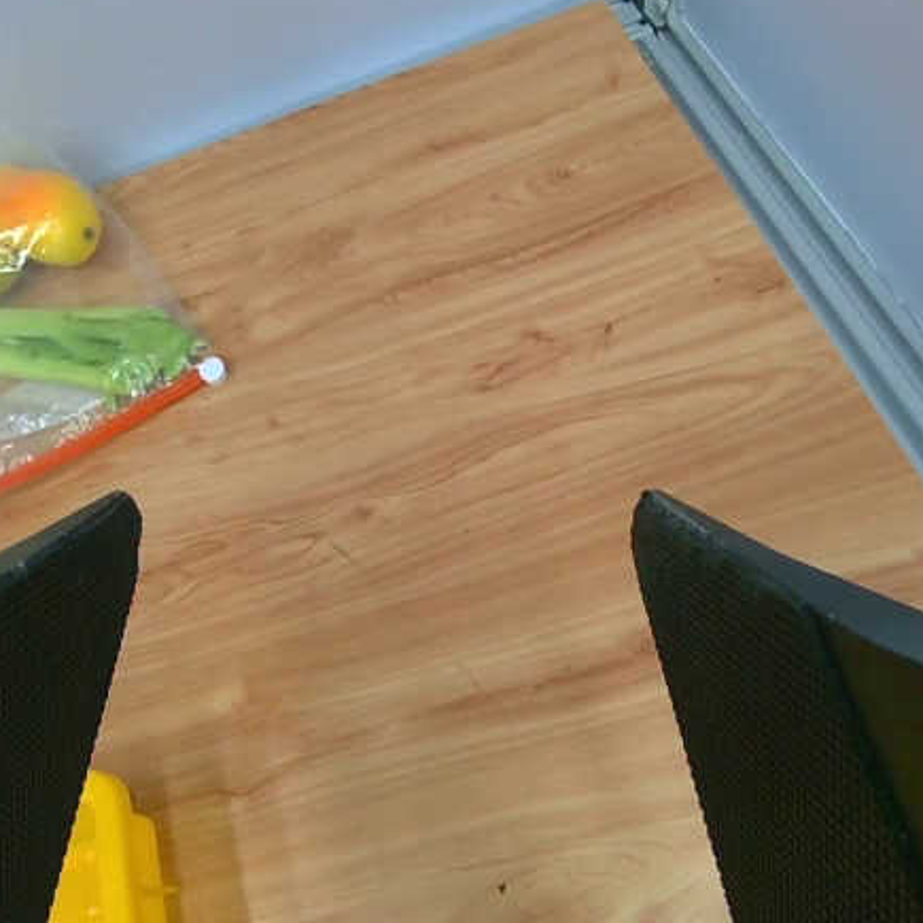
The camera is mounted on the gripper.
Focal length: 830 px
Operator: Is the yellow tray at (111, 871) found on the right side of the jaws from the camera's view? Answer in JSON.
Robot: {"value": false}
